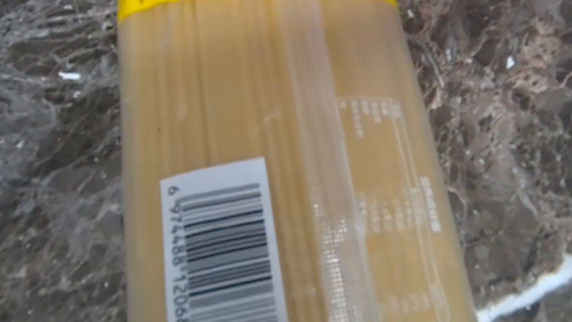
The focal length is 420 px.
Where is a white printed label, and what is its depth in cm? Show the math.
Pixel: (223, 283)
Edge pixels: (164, 269), (278, 253)
Apparent size = sqrt((278 - 164)^2 + (269 - 253)^2) = 115 px
Real size ≈ 2.4 cm
Depth = focal length * real size / apparent size = 420 * 2.4 / 115 = 8.8 cm
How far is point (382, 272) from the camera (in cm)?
9.4
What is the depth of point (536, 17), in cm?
15.4
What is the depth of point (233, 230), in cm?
9.0
